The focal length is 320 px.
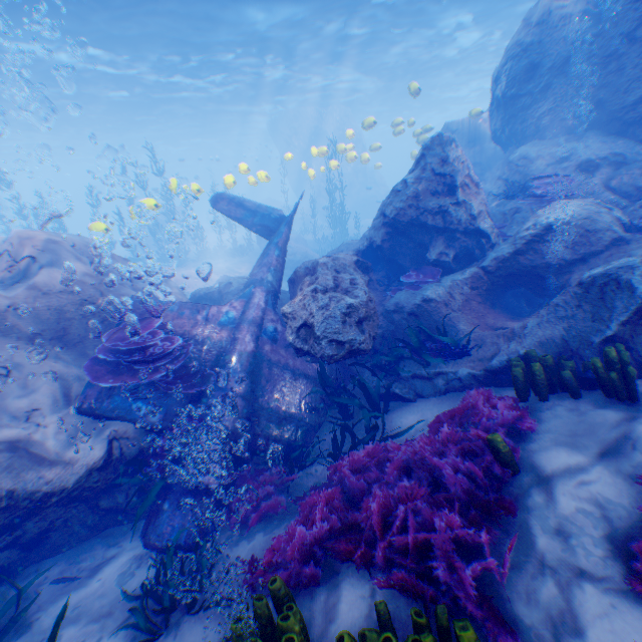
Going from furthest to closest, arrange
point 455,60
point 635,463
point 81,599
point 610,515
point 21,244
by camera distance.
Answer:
point 455,60
point 21,244
point 81,599
point 635,463
point 610,515

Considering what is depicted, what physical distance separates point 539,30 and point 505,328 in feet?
30.4

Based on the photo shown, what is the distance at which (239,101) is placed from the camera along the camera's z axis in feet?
101

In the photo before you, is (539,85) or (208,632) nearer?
(208,632)

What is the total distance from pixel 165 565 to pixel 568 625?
167 inches

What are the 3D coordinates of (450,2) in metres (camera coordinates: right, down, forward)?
(7.11, -17.43, 17.56)

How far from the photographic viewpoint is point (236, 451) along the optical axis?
602 centimetres

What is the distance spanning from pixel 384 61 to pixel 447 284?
2638 centimetres

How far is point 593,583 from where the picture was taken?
8.79ft

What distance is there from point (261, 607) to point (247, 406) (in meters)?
3.85

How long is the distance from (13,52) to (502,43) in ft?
104

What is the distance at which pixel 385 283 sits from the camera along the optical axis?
360 inches

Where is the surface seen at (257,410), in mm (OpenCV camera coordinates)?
(-1313, 1851, 6617)

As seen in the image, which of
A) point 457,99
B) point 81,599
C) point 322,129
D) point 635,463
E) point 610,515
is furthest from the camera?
point 457,99

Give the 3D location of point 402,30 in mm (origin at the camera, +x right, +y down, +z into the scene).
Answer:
(5145, -18278, 20203)

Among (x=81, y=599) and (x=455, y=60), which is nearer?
(x=81, y=599)

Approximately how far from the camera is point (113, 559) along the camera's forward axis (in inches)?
212

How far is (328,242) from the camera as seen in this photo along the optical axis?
29.3 metres

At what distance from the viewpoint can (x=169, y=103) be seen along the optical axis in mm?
28797

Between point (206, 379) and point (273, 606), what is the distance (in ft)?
12.5

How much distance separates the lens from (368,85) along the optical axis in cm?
3098

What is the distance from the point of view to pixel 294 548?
3719mm

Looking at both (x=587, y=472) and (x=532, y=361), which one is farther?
(x=532, y=361)
